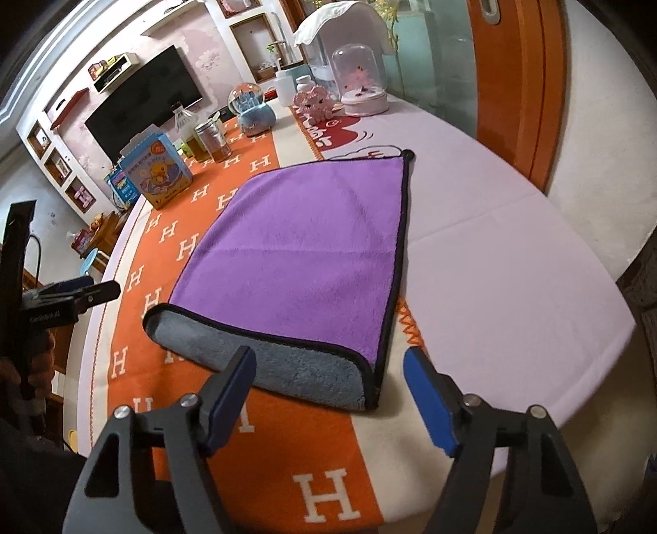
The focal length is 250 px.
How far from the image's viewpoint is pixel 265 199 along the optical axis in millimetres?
355

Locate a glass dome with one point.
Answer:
(361, 82)

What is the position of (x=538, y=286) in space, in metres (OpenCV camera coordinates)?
(0.201, 0.004, 0.180)

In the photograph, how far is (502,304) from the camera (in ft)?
0.607

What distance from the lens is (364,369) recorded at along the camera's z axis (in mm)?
171

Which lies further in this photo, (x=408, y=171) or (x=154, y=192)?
(x=154, y=192)

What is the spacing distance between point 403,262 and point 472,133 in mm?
408

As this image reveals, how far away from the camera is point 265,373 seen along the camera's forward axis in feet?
0.632

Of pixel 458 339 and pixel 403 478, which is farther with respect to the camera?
pixel 458 339

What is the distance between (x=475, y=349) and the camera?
6.86 inches

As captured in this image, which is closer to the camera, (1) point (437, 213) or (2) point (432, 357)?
(2) point (432, 357)

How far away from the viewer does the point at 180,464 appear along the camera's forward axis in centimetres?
4.5

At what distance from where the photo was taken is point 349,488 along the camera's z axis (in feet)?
0.465

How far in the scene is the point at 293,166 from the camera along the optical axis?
0.387 meters

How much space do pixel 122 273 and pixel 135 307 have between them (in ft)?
0.525

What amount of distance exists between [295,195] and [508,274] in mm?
285

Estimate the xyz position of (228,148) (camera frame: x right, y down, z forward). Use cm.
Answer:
(-25.3, -33.6, 52.8)
